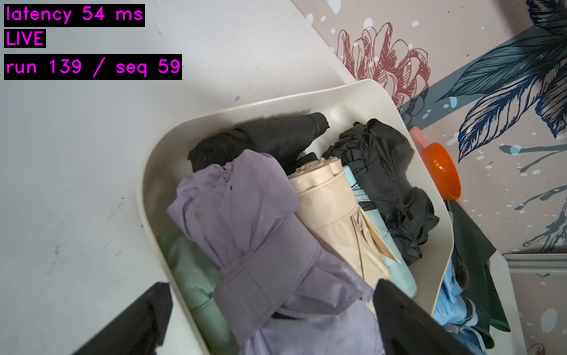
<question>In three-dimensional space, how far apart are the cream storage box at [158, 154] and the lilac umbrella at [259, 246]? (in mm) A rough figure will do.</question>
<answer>79 millimetres</answer>
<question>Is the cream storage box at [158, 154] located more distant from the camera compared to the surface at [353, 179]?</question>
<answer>no</answer>
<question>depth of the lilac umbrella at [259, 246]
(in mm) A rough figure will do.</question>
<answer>120 millimetres</answer>
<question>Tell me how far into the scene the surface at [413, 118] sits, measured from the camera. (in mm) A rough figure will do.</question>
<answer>543 millimetres</answer>
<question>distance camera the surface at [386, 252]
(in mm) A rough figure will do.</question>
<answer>193 millimetres</answer>
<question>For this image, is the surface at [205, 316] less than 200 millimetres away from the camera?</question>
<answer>yes</answer>
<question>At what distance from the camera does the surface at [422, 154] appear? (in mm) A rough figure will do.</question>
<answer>445 millimetres</answer>
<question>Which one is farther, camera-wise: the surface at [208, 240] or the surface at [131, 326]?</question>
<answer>the surface at [208, 240]</answer>
